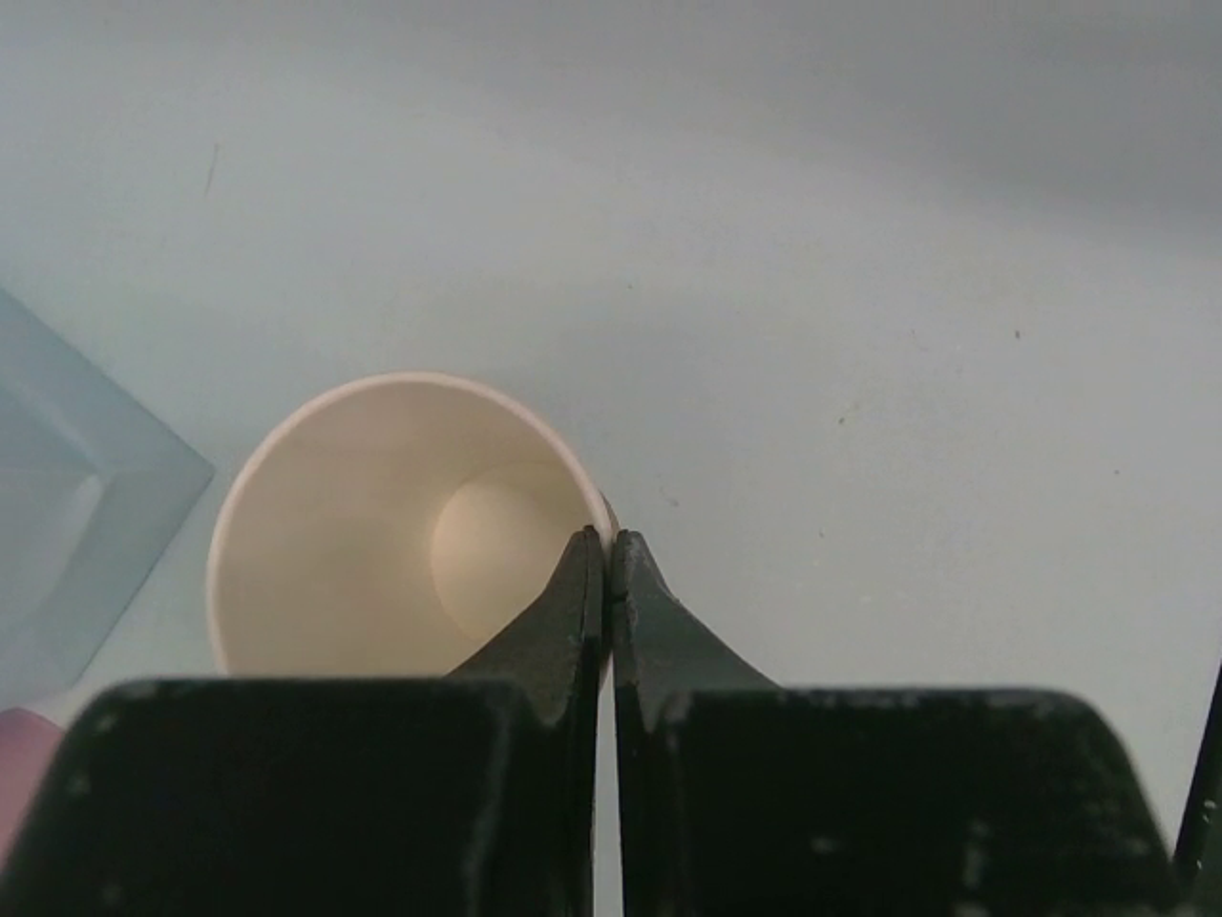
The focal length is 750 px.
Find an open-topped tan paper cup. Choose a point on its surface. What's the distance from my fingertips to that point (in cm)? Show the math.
Where the fingertips would meet: pixel (608, 553), depth ≈ 14.9 cm
Open-topped tan paper cup: pixel (409, 511), depth ≈ 19.7 cm
Forward = object depth − fingertip depth = 19.7 − 14.9 = 4.8 cm
Right of the fingertips ≈ -5.3 cm
Down from the fingertips ≈ -0.5 cm
Distance = √(forward² + right² + down²) = √(4.8² + (-5.3)² + (-0.5)²) = 7.2 cm
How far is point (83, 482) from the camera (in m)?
0.230
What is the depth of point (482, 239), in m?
0.274
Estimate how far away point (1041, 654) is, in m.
0.246
